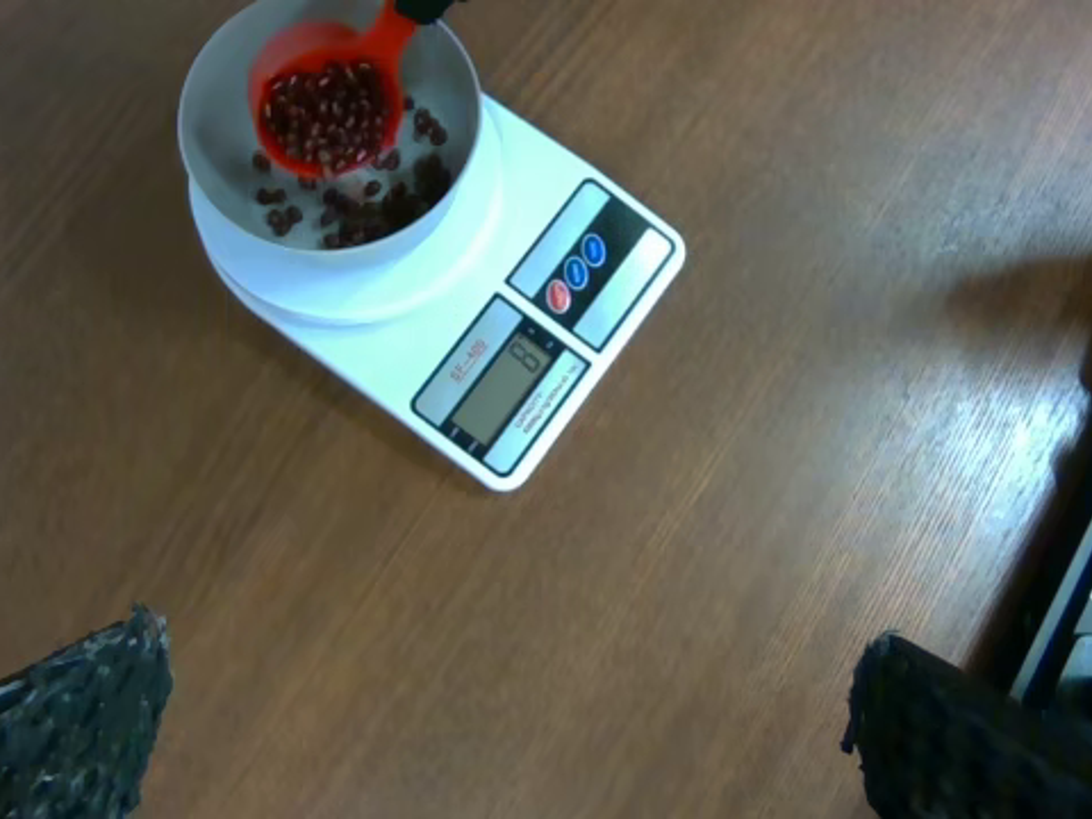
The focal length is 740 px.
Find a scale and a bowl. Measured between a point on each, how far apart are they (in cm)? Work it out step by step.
Scale: at (478, 331), depth ≈ 34.0 cm
Bowl: at (437, 71), depth ≈ 31.8 cm
Offset across the image ≈ 11.1 cm
Depth offset = 34.0 − 31.8 = 2.2 cm
Straight-line distance = √(offset across the image² + depth offset²) = √(11.1² + 2.2²) = 11.3 cm
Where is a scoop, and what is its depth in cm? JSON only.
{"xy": [305, 46], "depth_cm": 26.7}
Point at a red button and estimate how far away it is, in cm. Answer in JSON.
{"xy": [558, 294], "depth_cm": 34.7}
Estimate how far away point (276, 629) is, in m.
0.333
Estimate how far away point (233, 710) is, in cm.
32.6
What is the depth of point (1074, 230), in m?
0.381
